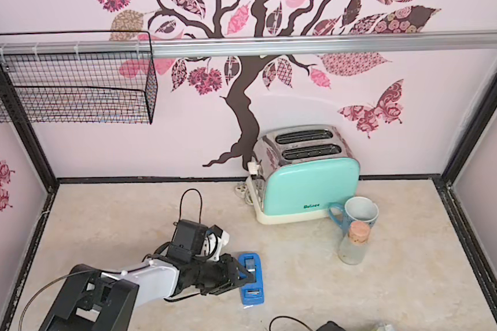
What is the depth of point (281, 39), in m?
0.95
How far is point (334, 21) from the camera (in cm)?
93.1
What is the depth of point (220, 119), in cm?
113.4
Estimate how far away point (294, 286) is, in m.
1.01
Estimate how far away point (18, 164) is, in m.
1.12
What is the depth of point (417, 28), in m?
0.95
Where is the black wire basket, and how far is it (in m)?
(47, 80), 0.963 m
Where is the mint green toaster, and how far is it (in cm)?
(296, 172), 100.4 cm
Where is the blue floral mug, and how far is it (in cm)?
(363, 208), 105.8 cm
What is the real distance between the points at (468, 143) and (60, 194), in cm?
115.8
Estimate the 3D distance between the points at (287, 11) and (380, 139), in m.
0.46
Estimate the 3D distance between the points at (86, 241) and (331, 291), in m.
0.64
